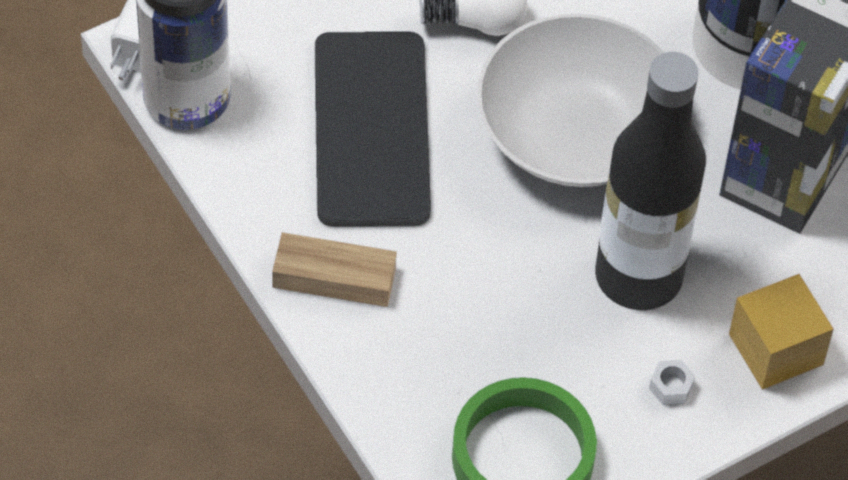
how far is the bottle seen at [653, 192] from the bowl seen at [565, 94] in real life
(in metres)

Approximately 0.22 m.

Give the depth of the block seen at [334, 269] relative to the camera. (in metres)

2.06 m from the camera.

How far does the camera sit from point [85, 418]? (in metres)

It's about 2.96 m away.

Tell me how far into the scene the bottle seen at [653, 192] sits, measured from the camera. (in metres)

Depth: 1.96 m.

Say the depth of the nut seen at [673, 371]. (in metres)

Estimated at 2.04 m.

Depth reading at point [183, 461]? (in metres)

Close to 2.94 m.

